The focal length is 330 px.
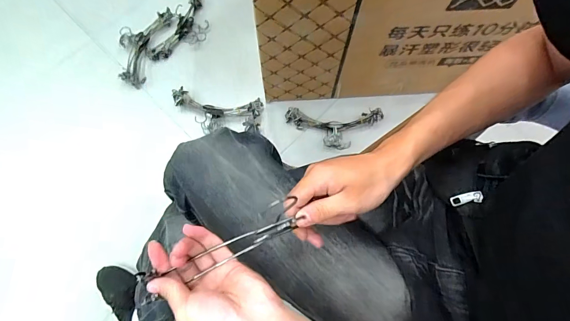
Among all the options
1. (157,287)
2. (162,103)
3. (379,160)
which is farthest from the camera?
(162,103)

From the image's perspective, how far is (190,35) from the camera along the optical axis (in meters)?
1.123

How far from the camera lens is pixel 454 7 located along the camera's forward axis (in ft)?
2.379

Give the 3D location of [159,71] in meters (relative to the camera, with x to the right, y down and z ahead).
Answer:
(-0.418, -0.296, 1.105)

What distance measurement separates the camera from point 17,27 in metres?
1.228

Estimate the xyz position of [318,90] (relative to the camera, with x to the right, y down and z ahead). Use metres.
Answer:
(0.103, -0.219, 1.031)

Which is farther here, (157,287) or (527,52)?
(527,52)

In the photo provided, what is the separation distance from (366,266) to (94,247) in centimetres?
98.2

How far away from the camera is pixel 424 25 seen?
2.556 ft

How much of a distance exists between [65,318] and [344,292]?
3.272ft

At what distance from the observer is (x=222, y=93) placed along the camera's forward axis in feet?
3.806

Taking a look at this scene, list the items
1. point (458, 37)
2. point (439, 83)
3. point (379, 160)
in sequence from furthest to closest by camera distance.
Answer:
point (439, 83), point (458, 37), point (379, 160)

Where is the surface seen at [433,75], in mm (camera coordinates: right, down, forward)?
(438, -251, 980)

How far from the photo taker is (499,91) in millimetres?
382

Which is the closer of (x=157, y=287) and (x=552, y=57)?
(x=157, y=287)

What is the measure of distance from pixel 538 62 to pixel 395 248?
0.277 meters

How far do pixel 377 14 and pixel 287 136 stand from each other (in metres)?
0.460

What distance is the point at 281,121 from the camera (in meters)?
1.076

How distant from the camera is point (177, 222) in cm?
54.1

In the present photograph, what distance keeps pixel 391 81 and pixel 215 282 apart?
2.815ft

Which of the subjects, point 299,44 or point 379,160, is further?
point 299,44

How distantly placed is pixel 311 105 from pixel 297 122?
8.8 centimetres

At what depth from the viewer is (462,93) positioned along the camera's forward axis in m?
0.385
